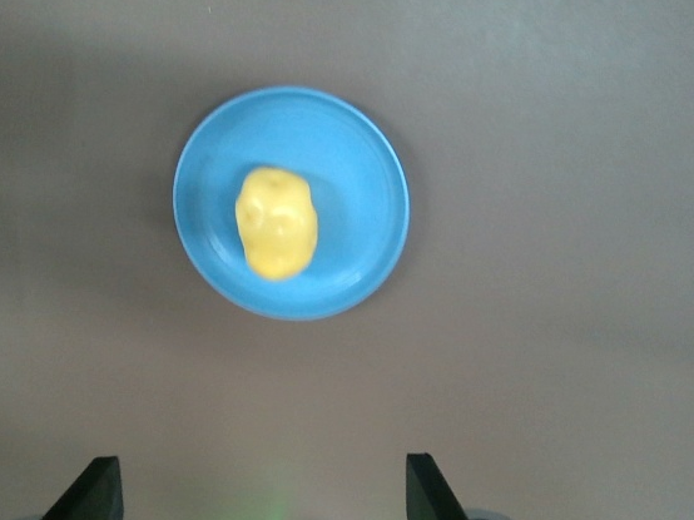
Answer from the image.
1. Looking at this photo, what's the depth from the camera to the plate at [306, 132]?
About 38.7 centimetres.
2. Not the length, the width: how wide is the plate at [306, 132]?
About 19.5 centimetres.
